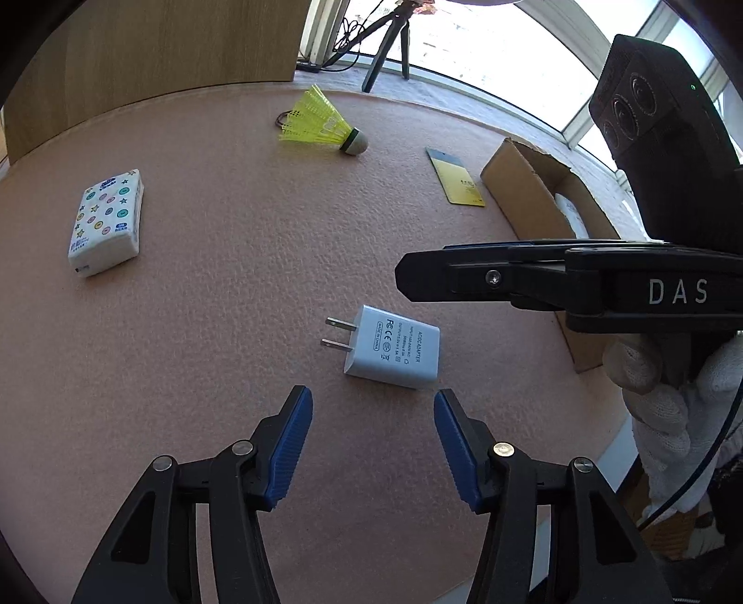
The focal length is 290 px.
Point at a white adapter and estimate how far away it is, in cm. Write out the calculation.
Position in the image: (393, 349)
Opposite edges: (374, 380), (389, 312)
Span in pixels = sqrt((389 - 374)^2 + (380 - 312)^2) = 70 px
True span ≈ 3.7 cm
Depth = focal length * true span / span in pixels = 290 * 3.7 / 70 = 15.3 cm
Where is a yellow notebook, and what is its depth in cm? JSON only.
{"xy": [460, 189], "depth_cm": 27.3}
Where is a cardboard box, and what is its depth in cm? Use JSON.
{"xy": [524, 179], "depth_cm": 23.9}
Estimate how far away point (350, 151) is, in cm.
23.7
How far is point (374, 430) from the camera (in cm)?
14.7
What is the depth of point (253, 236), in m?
0.18
